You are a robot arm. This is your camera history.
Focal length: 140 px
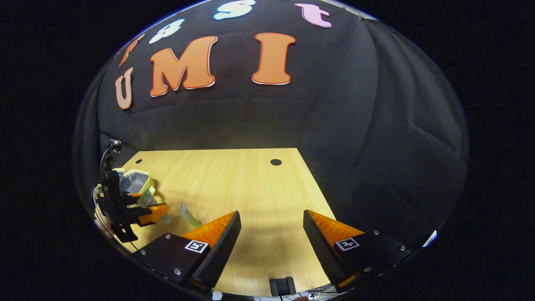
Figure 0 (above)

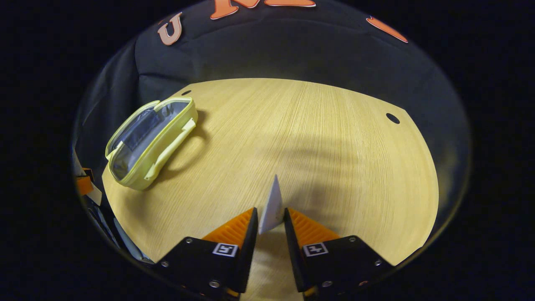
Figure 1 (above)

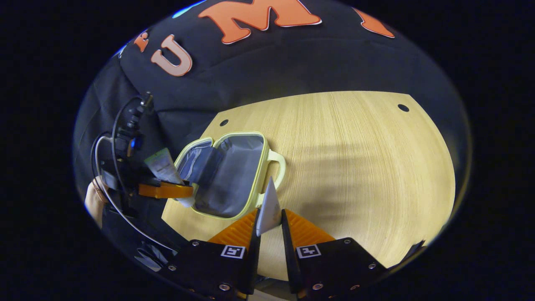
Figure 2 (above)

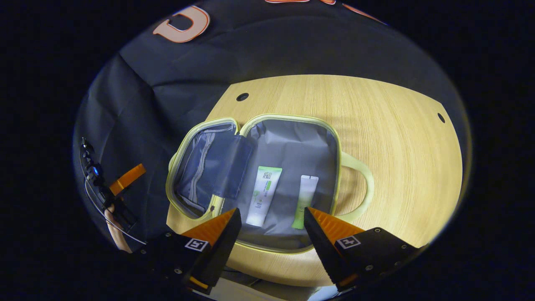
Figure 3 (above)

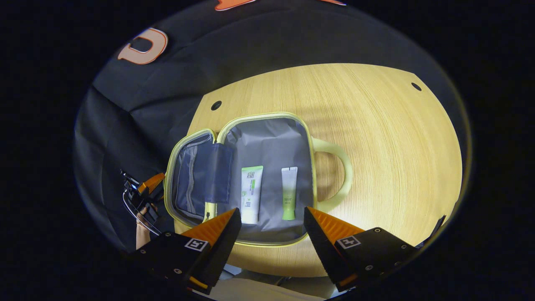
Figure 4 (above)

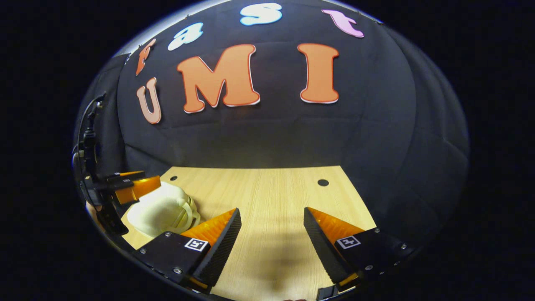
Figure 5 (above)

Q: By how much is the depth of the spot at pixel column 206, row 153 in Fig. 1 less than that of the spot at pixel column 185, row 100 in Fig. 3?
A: 33.0 cm
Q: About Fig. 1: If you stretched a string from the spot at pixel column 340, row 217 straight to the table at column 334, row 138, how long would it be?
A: 17.6 cm
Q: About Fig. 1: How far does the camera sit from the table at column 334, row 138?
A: 25.6 cm
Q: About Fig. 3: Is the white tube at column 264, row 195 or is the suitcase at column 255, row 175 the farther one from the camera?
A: the suitcase
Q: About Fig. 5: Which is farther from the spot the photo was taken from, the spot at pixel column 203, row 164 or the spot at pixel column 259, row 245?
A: the spot at pixel column 203, row 164
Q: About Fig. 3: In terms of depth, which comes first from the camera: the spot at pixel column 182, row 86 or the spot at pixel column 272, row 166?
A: the spot at pixel column 272, row 166
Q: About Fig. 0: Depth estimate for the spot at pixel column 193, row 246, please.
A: 6.2 cm
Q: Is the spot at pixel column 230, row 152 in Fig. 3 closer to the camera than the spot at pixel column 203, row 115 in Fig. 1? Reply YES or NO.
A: YES
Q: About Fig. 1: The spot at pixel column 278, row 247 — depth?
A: 14.0 cm
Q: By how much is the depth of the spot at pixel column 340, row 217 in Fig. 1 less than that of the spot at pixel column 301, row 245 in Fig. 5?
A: 15.7 cm
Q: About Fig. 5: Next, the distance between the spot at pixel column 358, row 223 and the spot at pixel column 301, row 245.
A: 23.3 cm
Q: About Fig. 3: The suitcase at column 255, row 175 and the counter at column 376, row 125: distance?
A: 36.9 cm
